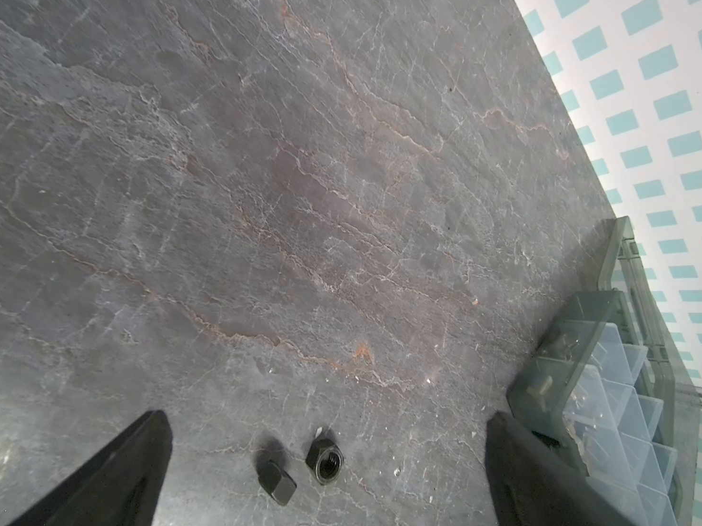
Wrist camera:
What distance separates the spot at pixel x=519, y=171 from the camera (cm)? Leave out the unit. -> 38.6
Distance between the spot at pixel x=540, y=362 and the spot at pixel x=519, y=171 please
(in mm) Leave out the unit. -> 198
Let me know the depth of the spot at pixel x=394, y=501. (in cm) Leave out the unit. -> 25.1
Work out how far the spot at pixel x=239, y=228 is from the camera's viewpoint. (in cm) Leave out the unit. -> 19.2
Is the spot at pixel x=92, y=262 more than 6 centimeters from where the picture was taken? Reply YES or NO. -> YES.
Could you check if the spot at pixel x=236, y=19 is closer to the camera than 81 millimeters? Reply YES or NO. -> NO.
